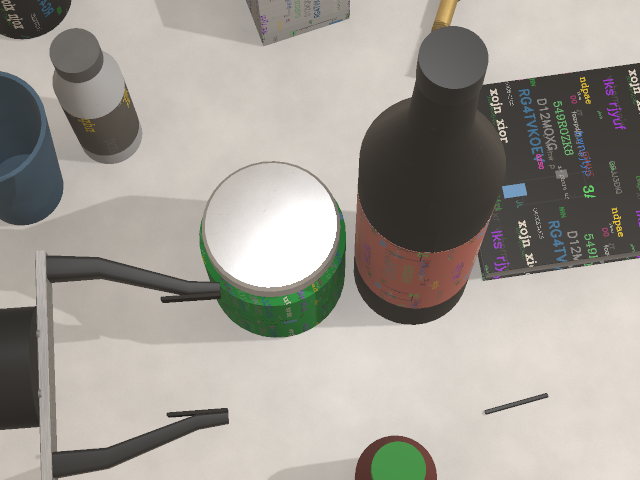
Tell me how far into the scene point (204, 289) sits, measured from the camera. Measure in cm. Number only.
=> 69.3
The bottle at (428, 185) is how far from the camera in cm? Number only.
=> 58.3
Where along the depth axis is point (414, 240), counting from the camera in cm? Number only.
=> 62.5
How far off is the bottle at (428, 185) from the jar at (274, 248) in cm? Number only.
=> 14.0
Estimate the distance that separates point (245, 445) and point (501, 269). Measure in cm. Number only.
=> 20.0
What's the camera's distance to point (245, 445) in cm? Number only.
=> 75.8
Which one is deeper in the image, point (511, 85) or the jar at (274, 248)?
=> point (511, 85)
